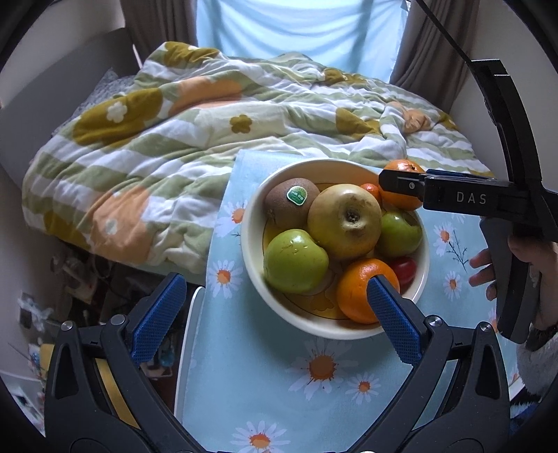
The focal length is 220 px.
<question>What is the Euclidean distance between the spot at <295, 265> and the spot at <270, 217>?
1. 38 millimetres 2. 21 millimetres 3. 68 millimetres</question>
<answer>3.</answer>
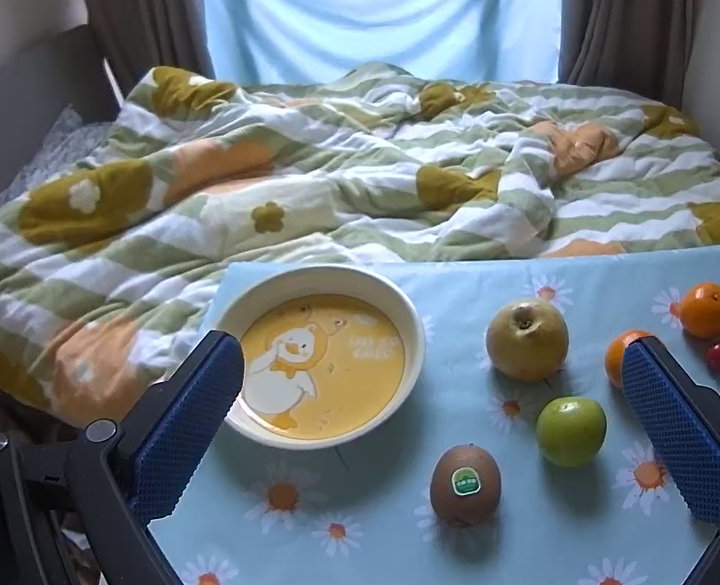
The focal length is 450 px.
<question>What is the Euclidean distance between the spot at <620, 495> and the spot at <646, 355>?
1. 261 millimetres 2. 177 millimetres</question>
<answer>1.</answer>
